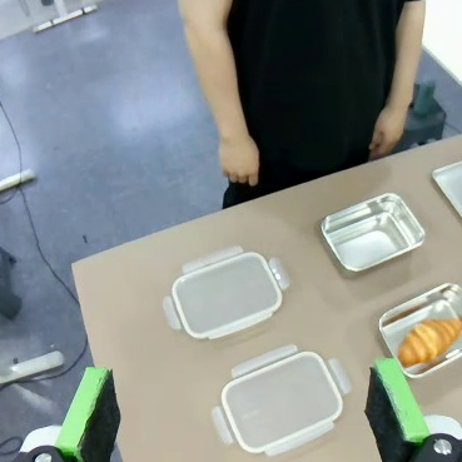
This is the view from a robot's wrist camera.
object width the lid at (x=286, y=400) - 19 cm.
